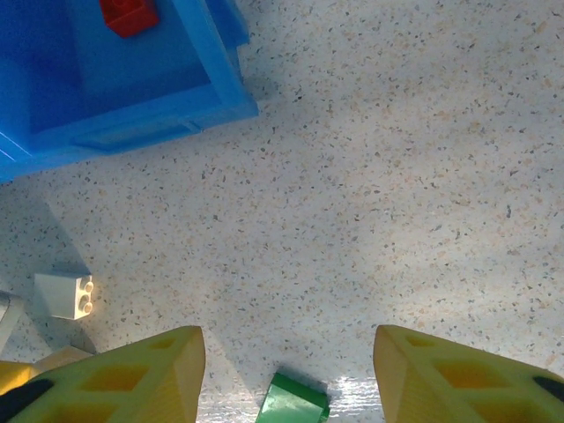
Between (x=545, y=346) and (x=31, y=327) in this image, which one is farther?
(x=31, y=327)

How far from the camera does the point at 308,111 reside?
235 millimetres

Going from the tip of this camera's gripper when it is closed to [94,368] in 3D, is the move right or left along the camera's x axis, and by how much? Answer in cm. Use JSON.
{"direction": "left", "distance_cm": 3.9}

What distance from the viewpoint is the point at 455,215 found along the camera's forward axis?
0.714 ft

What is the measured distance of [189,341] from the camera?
80mm

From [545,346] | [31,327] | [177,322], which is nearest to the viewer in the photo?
[545,346]

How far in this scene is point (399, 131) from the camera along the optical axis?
22.4 centimetres

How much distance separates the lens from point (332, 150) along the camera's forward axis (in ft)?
0.76

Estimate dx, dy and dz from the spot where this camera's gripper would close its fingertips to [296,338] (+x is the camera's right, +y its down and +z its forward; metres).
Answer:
(0.008, 0.051, 0.146)

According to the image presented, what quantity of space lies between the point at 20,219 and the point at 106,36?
6.47 inches

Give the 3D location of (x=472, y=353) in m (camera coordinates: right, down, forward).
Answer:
(0.040, 0.029, 0.072)

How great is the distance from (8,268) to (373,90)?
12.68 inches

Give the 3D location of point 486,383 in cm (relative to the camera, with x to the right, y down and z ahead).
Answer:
(4.0, 3.4, 6.8)

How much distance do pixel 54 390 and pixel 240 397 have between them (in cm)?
21.3

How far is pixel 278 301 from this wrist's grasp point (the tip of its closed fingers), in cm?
15.0

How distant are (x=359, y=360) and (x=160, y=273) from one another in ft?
0.51

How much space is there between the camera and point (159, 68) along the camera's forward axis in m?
0.25

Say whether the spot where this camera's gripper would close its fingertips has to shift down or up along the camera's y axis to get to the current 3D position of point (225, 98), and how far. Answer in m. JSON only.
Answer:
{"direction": "up", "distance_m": 0.097}

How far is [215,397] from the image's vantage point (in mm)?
251

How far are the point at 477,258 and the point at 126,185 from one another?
9.92 inches

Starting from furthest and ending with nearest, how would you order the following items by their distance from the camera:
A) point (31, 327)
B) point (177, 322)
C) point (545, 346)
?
point (31, 327) > point (177, 322) > point (545, 346)

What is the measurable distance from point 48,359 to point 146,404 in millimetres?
265

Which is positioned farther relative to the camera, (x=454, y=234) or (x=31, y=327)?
(x=31, y=327)

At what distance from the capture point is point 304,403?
223mm

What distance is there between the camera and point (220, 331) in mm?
250

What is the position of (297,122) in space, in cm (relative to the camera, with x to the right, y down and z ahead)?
(1.0, -6.3, 23.7)

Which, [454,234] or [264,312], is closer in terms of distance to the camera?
[454,234]
